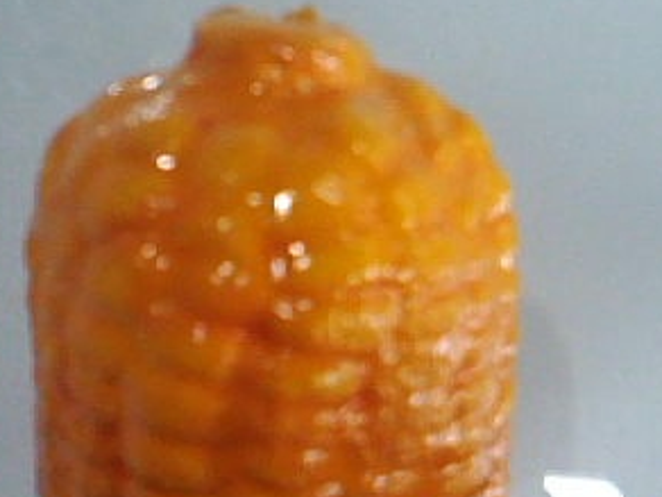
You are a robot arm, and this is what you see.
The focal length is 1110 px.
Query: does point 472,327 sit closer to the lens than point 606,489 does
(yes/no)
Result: yes
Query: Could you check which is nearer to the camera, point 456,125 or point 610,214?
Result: The closer one is point 456,125.
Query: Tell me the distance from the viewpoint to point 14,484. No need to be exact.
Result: About 15cm.
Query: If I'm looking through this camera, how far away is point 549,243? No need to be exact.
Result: It's 15cm away.
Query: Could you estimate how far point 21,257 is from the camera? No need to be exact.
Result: I'd say 14cm.
